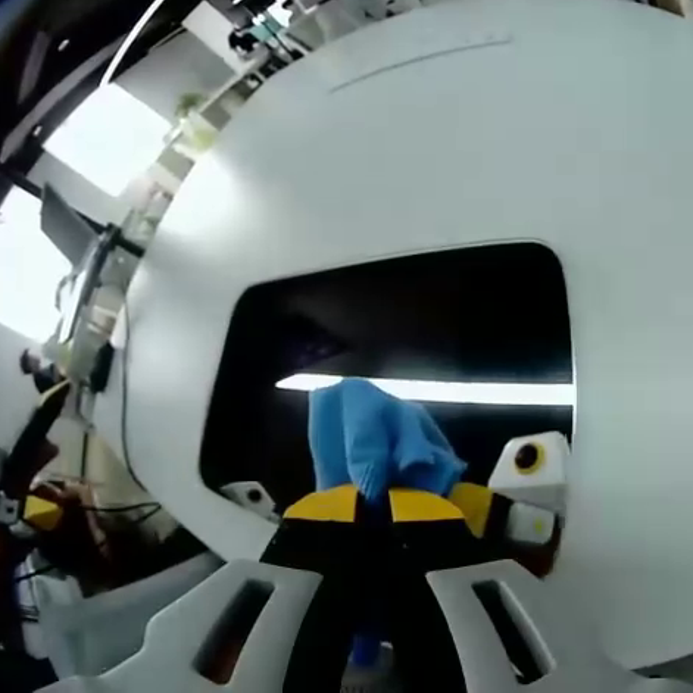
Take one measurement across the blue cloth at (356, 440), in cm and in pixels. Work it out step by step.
Real size ≈ 5.4 cm
Opposite edges: (309, 444), (441, 433)
Size in the image = √((441 - 309)² + (444 - 433)²) = 132 px
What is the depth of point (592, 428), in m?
0.095
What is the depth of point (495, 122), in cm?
17.4
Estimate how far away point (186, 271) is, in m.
0.350
